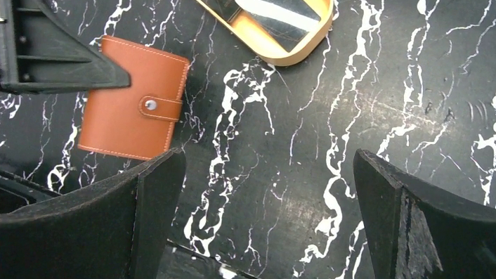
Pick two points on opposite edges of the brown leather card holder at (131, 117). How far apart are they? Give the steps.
True size ≈ 10.2 cm
Edge pixels: (120, 156), (148, 48)
Apparent size = sqrt((148 - 120)^2 + (156 - 48)^2) = 112 px
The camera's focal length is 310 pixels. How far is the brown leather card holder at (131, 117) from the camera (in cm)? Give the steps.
Depth = focal length * true size / apparent size = 310 * 10.2 / 112 = 28.2 cm
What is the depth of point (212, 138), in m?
0.359
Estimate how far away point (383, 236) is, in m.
0.105
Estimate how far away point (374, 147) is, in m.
0.323
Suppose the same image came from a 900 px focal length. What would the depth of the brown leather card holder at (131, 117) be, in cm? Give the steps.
Depth = focal length * true size / apparent size = 900 * 10.2 / 112 = 82.0 cm
